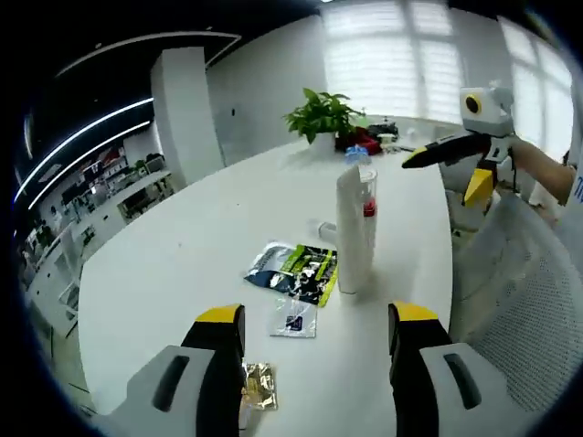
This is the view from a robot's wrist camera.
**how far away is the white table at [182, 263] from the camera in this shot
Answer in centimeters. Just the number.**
39.2

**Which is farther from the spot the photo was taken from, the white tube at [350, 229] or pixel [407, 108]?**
pixel [407, 108]

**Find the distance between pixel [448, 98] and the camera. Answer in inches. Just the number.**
48.4

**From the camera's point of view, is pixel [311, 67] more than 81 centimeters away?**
Yes.

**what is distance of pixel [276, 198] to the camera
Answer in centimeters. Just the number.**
59.3

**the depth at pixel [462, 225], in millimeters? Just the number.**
837

